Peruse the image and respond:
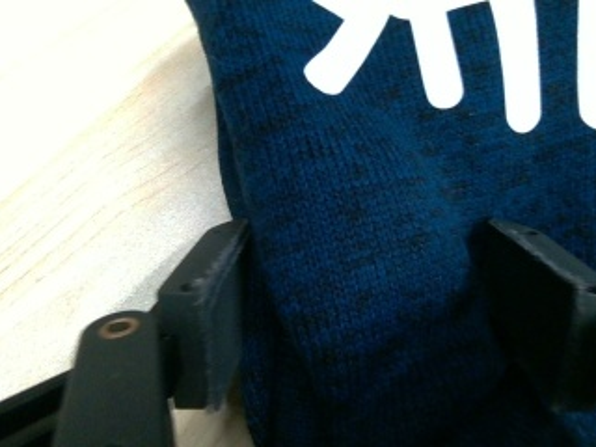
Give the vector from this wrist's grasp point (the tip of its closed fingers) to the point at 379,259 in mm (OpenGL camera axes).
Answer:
(-4, 0, 33)

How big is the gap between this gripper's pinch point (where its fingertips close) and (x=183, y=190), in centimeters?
5.5

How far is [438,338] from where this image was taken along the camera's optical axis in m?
0.080

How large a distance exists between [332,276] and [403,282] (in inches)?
0.56

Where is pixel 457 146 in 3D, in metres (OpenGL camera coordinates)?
(0.041, 0.020, -0.100)

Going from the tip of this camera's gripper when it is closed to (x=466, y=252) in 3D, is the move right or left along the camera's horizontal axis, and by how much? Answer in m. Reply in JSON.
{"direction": "right", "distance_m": 0.018}

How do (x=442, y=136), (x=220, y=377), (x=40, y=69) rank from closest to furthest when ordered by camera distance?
(x=220, y=377) < (x=442, y=136) < (x=40, y=69)

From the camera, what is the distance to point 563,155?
0.336 ft

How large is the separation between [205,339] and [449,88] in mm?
85

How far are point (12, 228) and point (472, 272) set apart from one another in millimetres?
115

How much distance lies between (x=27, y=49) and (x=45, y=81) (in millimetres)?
13

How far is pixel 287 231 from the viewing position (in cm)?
8.1

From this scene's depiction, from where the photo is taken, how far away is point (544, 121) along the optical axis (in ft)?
0.343

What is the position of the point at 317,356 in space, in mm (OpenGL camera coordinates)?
(4, -26, -77)

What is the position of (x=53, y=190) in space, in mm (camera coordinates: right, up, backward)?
(-66, 9, -115)

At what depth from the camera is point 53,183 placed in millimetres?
116

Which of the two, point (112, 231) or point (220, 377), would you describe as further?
point (112, 231)

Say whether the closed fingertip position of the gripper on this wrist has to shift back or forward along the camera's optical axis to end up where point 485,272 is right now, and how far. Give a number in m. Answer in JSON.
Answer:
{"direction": "back", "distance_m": 0.018}

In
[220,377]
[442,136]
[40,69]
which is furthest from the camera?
[40,69]

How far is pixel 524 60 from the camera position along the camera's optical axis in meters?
0.107

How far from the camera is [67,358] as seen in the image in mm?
102

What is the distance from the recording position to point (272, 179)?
0.084 meters

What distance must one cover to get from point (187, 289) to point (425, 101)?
74mm

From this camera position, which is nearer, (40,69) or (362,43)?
(362,43)

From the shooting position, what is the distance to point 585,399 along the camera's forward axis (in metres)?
0.065
